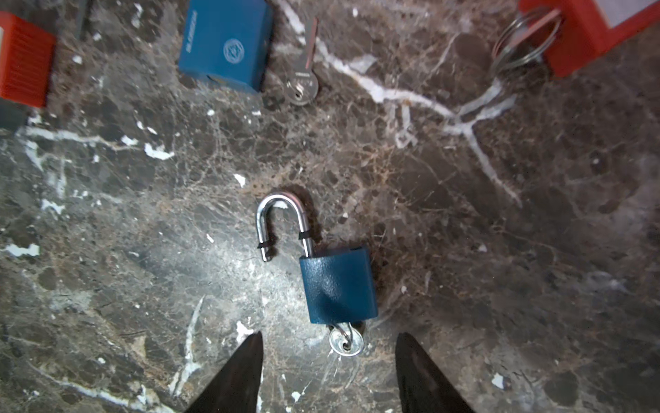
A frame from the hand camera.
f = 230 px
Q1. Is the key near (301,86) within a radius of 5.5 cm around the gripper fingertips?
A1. no

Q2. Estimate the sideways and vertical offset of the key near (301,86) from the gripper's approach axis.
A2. 1.2 cm to the left, 8.8 cm up

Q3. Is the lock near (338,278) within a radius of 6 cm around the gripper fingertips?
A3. yes

